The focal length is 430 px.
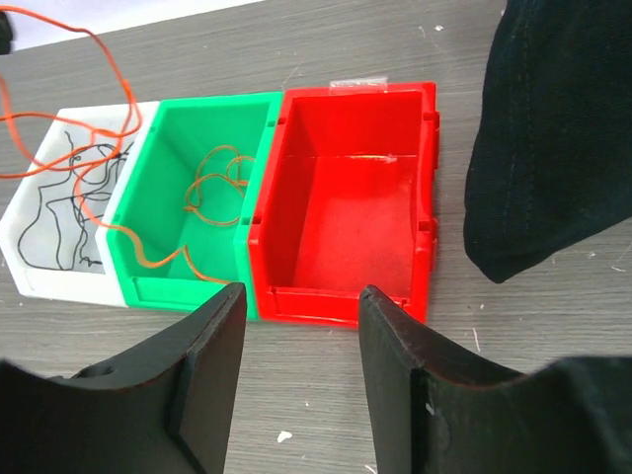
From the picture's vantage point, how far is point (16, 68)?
639 millimetres

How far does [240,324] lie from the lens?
0.131 m

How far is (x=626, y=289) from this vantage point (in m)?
0.293

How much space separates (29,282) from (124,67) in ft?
1.074

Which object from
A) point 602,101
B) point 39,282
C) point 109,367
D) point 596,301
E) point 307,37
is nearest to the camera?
point 109,367

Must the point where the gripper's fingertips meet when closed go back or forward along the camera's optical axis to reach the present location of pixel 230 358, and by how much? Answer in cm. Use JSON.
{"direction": "back", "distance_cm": 3.3}

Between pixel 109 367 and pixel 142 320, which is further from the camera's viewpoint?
pixel 142 320

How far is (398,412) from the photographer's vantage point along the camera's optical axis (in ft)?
0.268

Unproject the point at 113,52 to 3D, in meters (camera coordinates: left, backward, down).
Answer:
(0.283, -0.590, -0.257)

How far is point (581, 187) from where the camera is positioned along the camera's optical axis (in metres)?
0.115

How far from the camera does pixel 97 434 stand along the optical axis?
5.0 centimetres

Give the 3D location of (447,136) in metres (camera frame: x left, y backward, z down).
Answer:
(-0.119, -0.387, -0.090)

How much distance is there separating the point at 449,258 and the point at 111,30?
594 mm

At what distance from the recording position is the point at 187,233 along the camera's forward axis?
0.405m

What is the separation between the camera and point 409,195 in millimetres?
366

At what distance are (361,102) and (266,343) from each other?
205 mm

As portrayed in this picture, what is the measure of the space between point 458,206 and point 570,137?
0.812 ft

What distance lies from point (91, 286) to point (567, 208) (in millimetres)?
358

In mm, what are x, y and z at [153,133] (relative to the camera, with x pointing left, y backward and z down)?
(141, -368, -90)

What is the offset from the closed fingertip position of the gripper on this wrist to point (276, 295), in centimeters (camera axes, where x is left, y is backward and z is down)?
(2.2, -15.5, 2.2)

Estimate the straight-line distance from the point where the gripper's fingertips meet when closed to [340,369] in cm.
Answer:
18.6

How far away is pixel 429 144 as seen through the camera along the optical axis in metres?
0.293

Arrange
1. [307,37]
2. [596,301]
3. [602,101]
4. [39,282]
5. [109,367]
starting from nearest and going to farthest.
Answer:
[109,367] < [602,101] < [596,301] < [39,282] < [307,37]

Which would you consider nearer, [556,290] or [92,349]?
[556,290]

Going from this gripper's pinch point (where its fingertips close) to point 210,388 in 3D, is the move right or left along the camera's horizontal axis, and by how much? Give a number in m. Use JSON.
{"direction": "left", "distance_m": 0.017}

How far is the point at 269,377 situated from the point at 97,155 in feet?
0.944

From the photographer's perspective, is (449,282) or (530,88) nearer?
(530,88)
